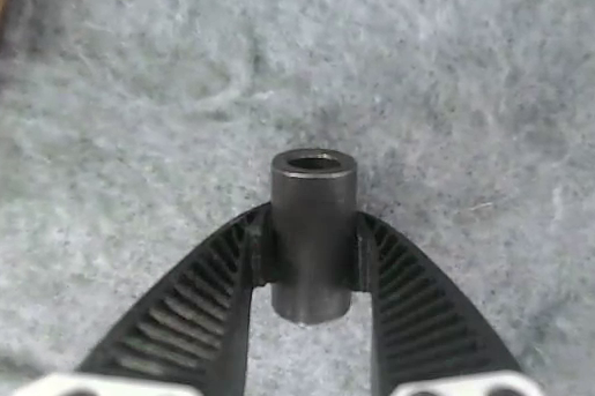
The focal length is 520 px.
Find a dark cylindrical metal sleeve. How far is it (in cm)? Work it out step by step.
Location: (313, 180)
Edge pixels: (314, 149), (314, 322)
Size in pixels = 322 - 149 = 173 px
Actual size ~ 3.9 cm
Depth = focal length * actual size / size in pixels = 520 * 3.9 / 173 = 11.7 cm
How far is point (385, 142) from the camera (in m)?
0.127
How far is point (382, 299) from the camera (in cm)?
9.7
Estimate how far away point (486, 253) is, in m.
0.134
